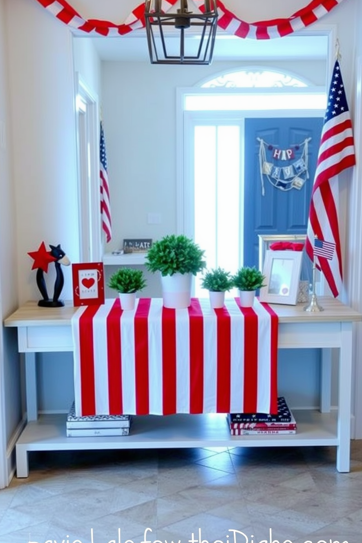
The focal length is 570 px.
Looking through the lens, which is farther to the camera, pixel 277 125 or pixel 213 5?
pixel 277 125

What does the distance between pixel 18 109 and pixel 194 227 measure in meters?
1.22

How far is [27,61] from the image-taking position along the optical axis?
2.96m

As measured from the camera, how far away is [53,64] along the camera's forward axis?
2.97m

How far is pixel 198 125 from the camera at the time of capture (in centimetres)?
347

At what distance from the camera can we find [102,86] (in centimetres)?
344

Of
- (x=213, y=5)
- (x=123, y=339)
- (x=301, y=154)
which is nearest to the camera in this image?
(x=213, y=5)

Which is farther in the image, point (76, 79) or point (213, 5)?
point (76, 79)

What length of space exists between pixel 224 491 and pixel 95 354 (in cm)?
86

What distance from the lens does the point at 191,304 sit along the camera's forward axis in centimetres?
286

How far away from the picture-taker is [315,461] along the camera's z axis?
2.91m

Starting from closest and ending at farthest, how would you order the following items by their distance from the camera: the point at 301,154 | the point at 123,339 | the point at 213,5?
the point at 213,5, the point at 123,339, the point at 301,154

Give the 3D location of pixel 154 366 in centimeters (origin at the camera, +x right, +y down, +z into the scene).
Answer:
(-12, 44, 264)

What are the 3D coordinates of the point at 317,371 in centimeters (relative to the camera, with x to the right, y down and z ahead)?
(77, 57, 324)

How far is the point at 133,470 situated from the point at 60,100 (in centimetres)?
192

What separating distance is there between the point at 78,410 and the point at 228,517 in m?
0.82

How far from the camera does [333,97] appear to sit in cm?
299

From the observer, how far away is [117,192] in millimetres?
3510

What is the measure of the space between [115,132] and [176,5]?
850 mm

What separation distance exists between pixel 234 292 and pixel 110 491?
151 cm

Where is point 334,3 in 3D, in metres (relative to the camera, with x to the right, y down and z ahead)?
(0.79, -1.37, 2.95)

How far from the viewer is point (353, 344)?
10.3ft

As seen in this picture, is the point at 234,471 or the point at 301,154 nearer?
the point at 234,471
